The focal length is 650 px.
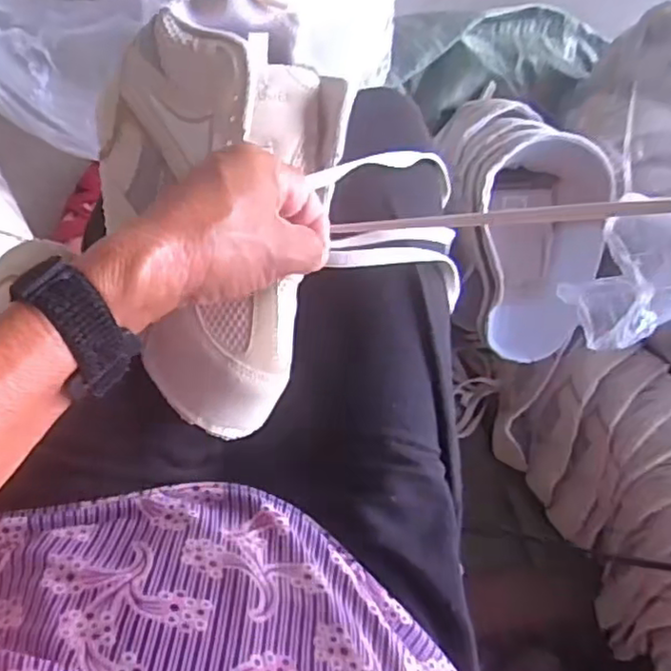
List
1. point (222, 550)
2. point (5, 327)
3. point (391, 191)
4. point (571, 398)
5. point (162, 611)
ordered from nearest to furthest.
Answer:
point (5, 327) → point (162, 611) → point (222, 550) → point (391, 191) → point (571, 398)

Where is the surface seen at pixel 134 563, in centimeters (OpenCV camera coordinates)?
(-9.1, 10.4, 27.5)

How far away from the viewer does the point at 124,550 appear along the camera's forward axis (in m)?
0.283

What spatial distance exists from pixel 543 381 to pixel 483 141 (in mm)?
274

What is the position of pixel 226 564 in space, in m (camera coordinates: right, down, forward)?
(-0.052, 0.107, 0.290)

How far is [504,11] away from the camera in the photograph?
874 mm

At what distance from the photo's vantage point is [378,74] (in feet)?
2.429

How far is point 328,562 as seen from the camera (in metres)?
0.336

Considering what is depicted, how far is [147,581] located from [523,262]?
61.5 cm

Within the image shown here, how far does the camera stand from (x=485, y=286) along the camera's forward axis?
749mm

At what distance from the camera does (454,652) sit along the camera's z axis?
367 mm

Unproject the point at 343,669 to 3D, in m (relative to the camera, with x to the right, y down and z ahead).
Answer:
(0.001, 0.140, 0.269)

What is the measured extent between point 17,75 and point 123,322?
0.478 metres

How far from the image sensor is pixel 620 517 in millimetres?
772

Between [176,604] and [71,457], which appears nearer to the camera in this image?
[176,604]

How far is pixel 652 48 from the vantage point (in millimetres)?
801

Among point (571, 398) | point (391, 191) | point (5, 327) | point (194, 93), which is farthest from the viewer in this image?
point (571, 398)

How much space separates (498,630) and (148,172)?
0.750 metres

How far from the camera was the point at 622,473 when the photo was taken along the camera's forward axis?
757 millimetres

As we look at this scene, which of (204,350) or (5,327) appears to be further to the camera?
(204,350)

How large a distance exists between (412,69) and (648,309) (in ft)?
1.253

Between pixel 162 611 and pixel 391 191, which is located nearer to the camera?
pixel 162 611

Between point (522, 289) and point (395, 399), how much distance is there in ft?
1.477
